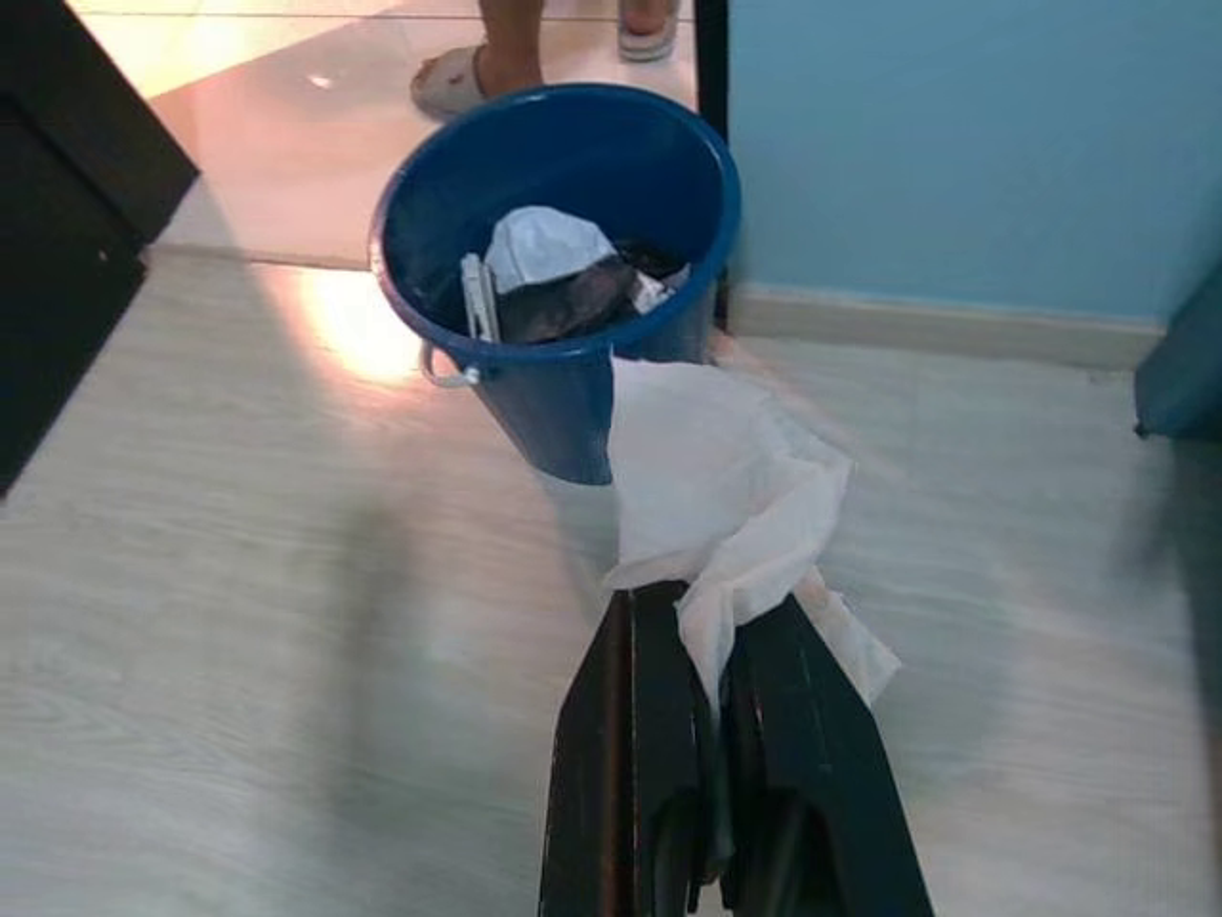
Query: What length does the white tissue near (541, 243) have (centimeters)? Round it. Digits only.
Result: 11
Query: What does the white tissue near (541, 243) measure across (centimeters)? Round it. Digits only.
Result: 7
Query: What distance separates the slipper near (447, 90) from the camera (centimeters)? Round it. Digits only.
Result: 103
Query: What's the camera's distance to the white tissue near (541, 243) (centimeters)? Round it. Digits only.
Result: 72
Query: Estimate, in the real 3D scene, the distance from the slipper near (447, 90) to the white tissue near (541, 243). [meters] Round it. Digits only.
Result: 0.45
